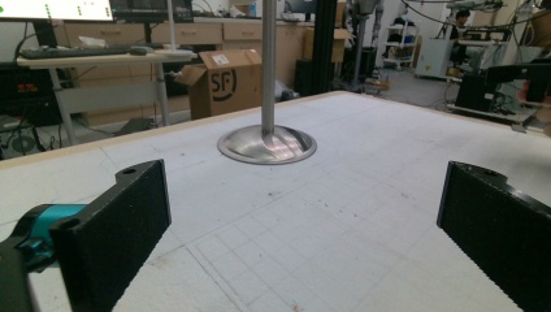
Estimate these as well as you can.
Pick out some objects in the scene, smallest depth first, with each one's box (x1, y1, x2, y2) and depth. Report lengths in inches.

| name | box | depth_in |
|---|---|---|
| white desk | [0, 92, 551, 312] | 10.2 |
| metal stand | [217, 1, 317, 165] | 16.3 |
| black keyboard | [19, 43, 162, 60] | 60.1 |
| metal stand | [309, 1, 337, 95] | 62.8 |
| metal stand | [155, 0, 190, 56] | 63.8 |
| white desk | [17, 52, 196, 144] | 67.7 |
| wooden cabinet | [56, 23, 146, 47] | 69.9 |
| cardboard box | [175, 49, 263, 120] | 78.6 |
| wooden cabinet | [152, 23, 222, 46] | 101.2 |
| wooden cabinet | [222, 22, 263, 53] | 115.3 |
| cardboard box | [303, 27, 352, 62] | 127.6 |
| wooden cabinet | [276, 25, 305, 87] | 130.2 |
| metal stand | [334, 14, 382, 94] | 148.7 |

